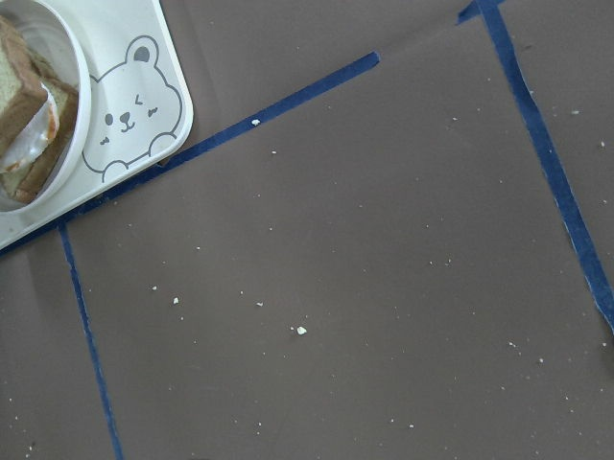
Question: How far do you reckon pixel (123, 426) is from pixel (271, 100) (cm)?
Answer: They're about 30.9 cm apart.

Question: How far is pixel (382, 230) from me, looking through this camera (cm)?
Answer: Approximately 30.0 cm.

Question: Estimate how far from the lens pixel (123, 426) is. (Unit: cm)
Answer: Estimated at 39.0 cm.

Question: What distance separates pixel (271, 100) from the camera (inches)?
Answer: Estimated at 13.1 in.

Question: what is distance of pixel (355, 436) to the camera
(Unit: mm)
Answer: Its depth is about 308 mm.

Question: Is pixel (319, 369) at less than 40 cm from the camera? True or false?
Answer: true

